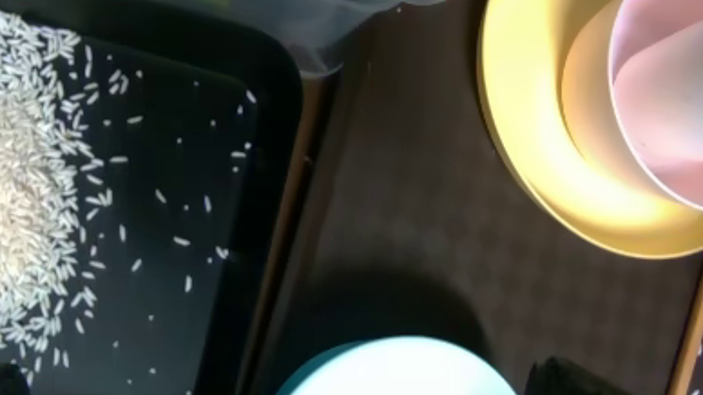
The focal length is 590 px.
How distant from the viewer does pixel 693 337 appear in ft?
1.081

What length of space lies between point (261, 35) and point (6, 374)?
187 millimetres

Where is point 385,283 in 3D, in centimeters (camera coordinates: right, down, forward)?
(1.4, 3.9, 27.6)

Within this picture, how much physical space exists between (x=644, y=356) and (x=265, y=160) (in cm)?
22.1

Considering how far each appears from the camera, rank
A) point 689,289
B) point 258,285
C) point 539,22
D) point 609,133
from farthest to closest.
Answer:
point 689,289 → point 539,22 → point 609,133 → point 258,285

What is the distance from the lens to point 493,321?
294mm

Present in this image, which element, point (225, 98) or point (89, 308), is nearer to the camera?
point (89, 308)

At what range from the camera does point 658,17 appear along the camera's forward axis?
1.001 ft

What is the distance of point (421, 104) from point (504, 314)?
0.109 m

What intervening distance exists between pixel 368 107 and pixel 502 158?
72 mm

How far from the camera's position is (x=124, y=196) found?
23.9cm

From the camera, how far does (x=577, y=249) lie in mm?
312

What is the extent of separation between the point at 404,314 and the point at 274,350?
6.3 cm

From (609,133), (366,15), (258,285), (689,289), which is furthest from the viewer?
(689,289)

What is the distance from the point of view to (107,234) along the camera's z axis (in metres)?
0.236

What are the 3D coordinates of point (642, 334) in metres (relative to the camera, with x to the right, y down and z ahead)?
(0.147, 0.070, 0.323)

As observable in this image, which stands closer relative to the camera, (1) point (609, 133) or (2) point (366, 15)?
(2) point (366, 15)

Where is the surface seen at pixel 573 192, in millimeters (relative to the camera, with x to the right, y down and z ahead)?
(108, -2, 307)

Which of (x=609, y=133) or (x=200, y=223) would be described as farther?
(x=609, y=133)

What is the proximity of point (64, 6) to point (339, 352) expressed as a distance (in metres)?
0.183

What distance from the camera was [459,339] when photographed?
0.944ft

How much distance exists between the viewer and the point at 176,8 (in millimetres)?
230

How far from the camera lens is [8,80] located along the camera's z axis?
0.225 metres
